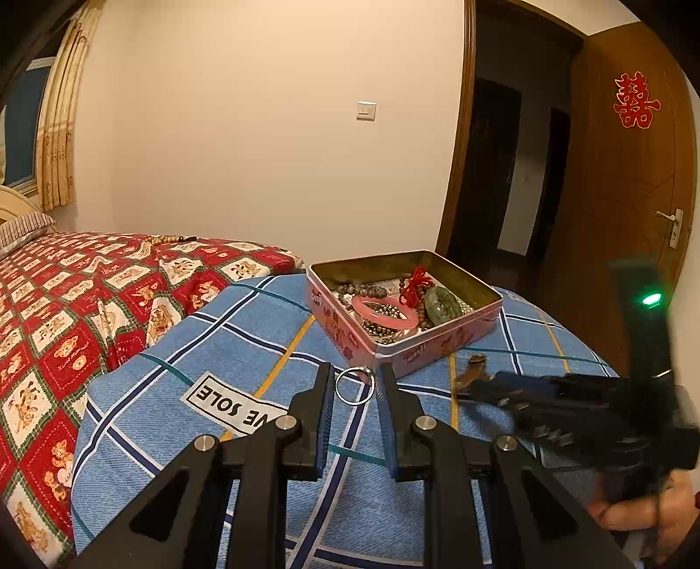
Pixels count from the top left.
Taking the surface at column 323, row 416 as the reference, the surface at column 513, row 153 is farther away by 216 centimetres.
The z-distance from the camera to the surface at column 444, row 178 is 115 centimetres.
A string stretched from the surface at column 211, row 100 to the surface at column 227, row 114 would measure 16 centimetres.
